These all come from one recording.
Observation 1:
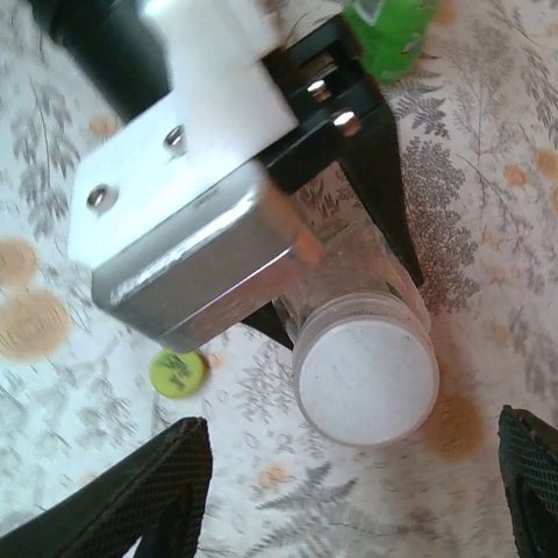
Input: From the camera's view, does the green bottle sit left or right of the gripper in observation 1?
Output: right
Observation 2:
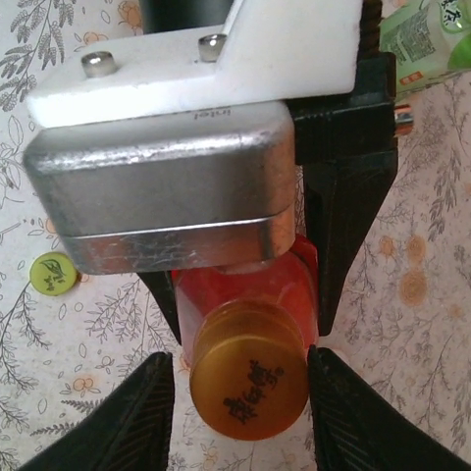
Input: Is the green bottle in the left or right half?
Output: right
